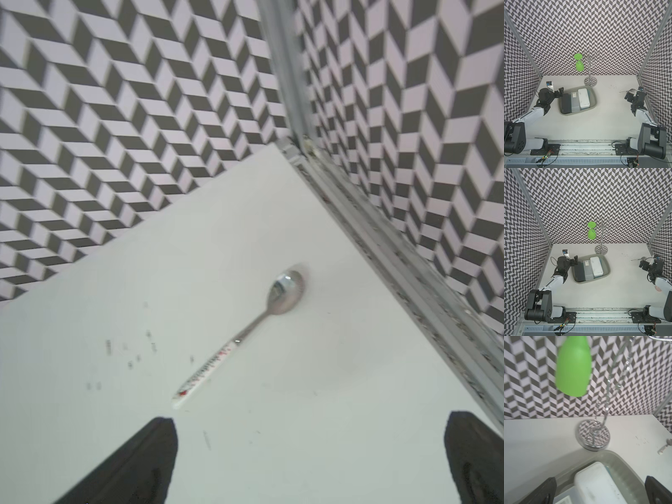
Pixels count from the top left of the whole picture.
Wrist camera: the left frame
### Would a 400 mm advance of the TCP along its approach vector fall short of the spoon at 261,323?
no

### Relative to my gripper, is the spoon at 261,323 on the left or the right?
Confirmed: left.

